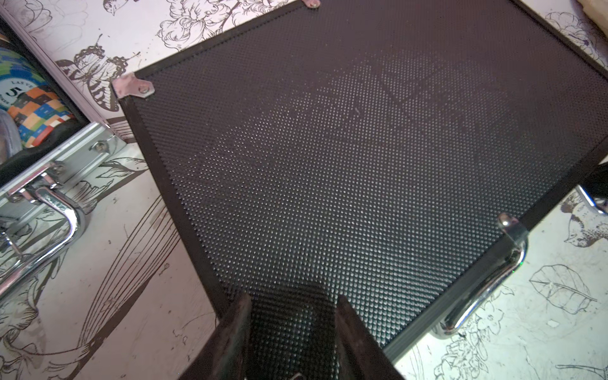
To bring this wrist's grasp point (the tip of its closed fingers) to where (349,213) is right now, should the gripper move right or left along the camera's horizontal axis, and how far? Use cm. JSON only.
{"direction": "right", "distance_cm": 3.0}

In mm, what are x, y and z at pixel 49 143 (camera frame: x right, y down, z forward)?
(-166, -27, 144)

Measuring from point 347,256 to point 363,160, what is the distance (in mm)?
52

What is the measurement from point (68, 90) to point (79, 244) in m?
0.109

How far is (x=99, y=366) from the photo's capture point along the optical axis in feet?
0.449

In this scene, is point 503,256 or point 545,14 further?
point 545,14

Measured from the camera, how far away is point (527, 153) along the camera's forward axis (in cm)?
13.2

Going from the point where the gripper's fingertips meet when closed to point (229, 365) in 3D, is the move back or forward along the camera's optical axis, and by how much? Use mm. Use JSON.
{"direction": "back", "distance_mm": 36}

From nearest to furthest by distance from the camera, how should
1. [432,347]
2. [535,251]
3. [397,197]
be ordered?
[397,197] < [432,347] < [535,251]

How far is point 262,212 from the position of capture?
112 mm

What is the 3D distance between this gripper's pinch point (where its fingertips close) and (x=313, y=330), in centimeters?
1.4

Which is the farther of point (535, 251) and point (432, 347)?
point (535, 251)

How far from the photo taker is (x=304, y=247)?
107mm

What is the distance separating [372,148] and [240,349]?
0.112m

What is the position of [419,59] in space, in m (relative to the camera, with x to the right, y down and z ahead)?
(0.088, -0.083, 0.149)

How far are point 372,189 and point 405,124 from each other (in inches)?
1.88

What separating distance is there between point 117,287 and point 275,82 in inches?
6.81

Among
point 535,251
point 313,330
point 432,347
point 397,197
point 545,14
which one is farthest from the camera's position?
point 545,14

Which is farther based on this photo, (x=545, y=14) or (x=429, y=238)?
(x=545, y=14)

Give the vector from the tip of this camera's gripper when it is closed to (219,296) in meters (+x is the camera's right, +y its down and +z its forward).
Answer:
(-0.034, -0.003, 0.003)

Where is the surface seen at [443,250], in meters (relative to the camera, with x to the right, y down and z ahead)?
(0.079, 0.032, 0.112)

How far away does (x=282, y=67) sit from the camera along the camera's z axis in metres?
0.142

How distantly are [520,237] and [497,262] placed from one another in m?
0.019

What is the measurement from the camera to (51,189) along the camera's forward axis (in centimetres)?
14.7

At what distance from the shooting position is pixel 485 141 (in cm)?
13.3

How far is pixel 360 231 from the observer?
112 millimetres

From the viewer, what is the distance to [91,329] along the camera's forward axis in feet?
0.467
